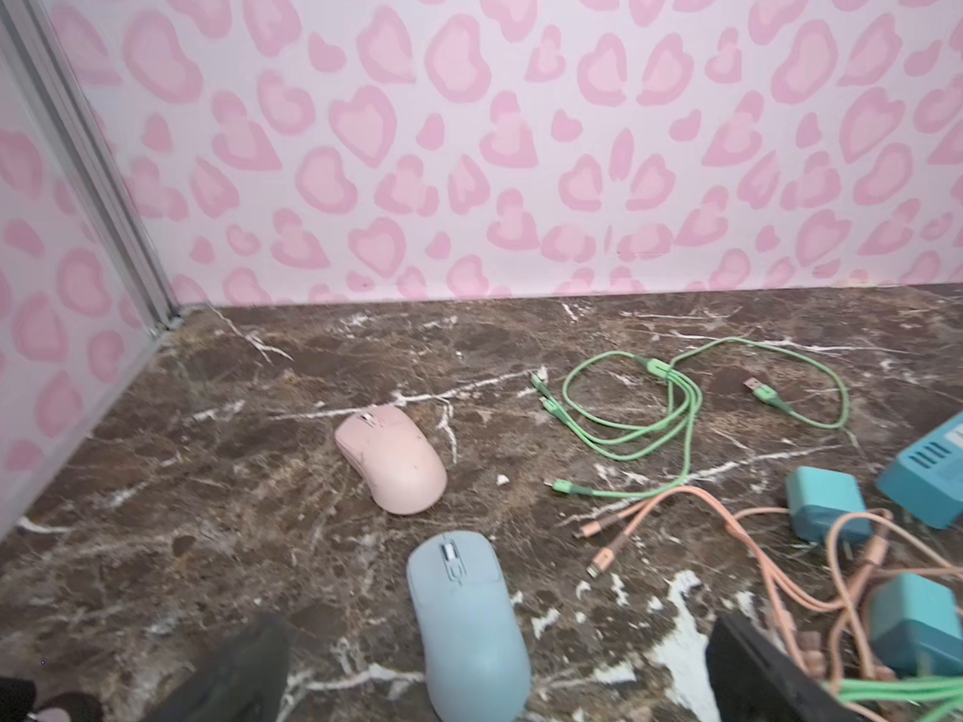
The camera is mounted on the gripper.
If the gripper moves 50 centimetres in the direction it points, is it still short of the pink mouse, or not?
no
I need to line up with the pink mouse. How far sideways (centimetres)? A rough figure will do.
left: 8 centimetres
